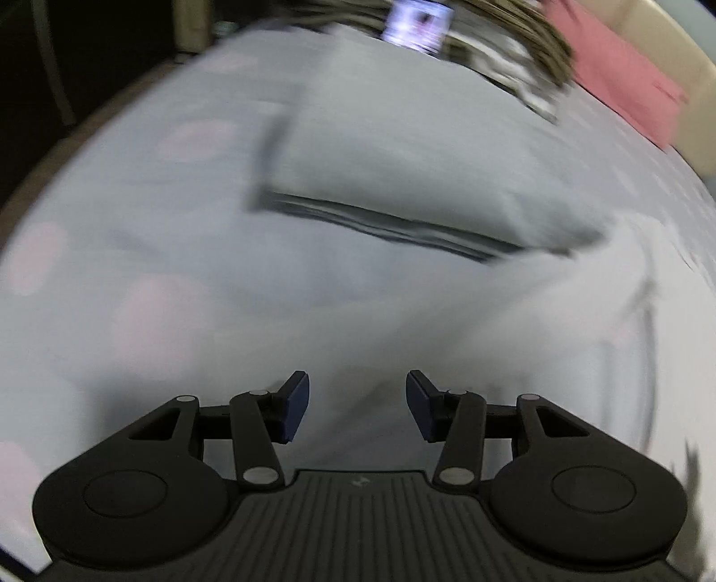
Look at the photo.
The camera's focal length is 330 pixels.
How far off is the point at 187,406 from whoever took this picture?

Approximately 8.5 cm

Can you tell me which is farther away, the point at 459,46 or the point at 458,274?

The point at 459,46

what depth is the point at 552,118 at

Approximately 41.2 cm

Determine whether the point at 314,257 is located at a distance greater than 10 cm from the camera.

Yes

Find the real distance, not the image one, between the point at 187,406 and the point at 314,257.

Approximately 13.6 cm

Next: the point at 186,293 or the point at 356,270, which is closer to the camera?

The point at 186,293

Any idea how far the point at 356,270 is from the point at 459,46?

Approximately 37.8 cm

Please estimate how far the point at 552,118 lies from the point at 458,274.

Approximately 41.3 cm

